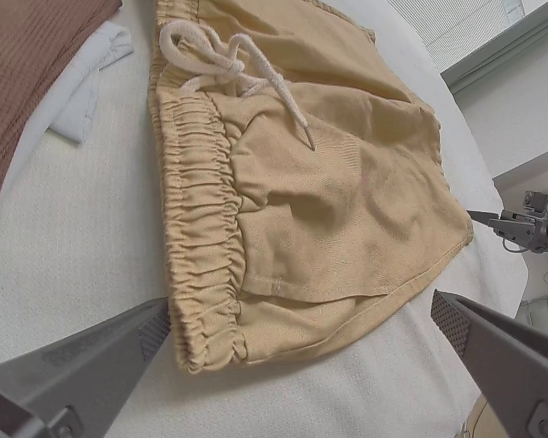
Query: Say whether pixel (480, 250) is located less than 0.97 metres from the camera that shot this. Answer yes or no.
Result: Yes.
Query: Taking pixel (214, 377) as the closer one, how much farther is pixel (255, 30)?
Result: 0.044 metres.
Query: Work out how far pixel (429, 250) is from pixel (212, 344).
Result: 0.272 metres.
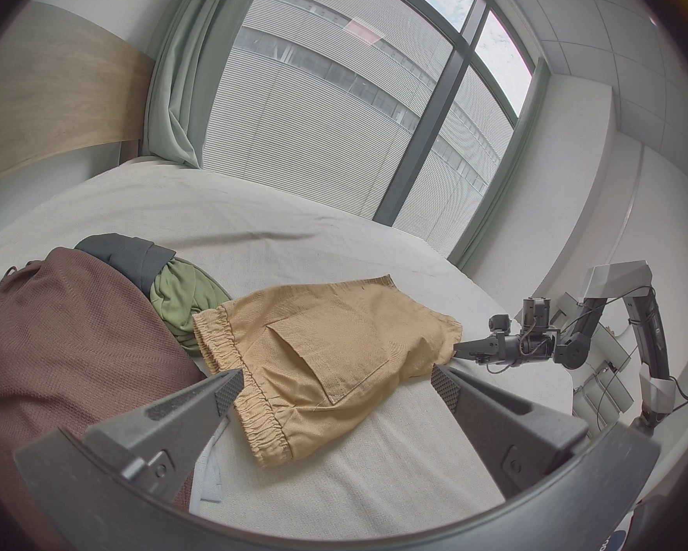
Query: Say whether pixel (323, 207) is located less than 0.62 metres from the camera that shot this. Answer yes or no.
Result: No.
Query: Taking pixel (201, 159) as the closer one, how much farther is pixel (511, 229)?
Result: 0.812 metres.
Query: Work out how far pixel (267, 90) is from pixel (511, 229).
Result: 2.207 metres.
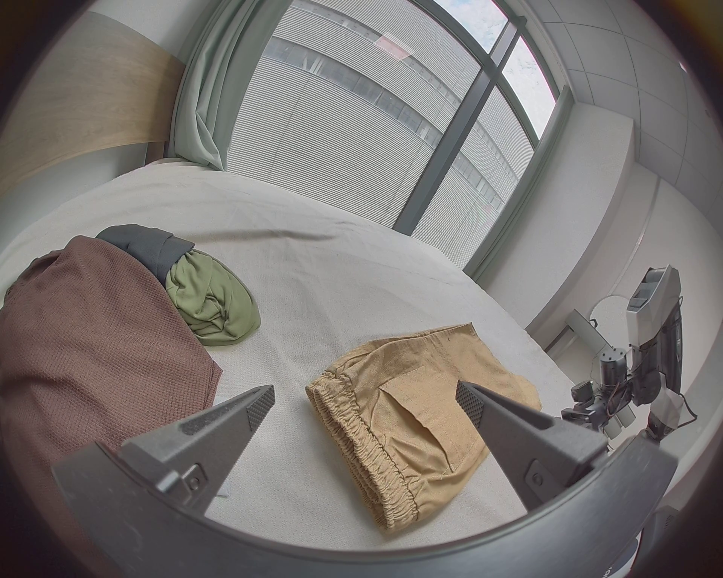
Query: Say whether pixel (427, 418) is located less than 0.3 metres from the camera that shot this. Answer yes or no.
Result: Yes.
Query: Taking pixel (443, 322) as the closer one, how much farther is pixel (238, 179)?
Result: 0.252 metres.
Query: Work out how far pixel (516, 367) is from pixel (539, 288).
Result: 1.590 metres.
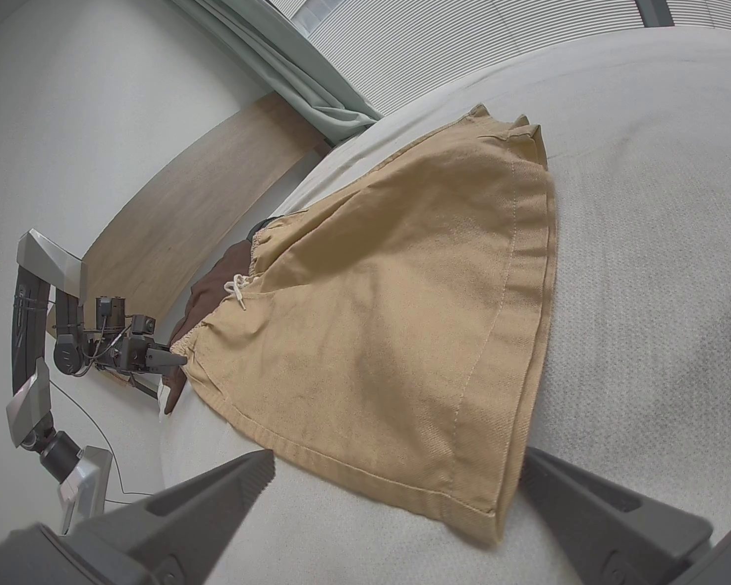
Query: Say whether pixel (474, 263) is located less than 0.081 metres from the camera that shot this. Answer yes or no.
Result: No.
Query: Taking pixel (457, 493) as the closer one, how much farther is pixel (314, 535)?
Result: 0.024 metres.
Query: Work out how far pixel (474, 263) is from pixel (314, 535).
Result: 0.166 metres.
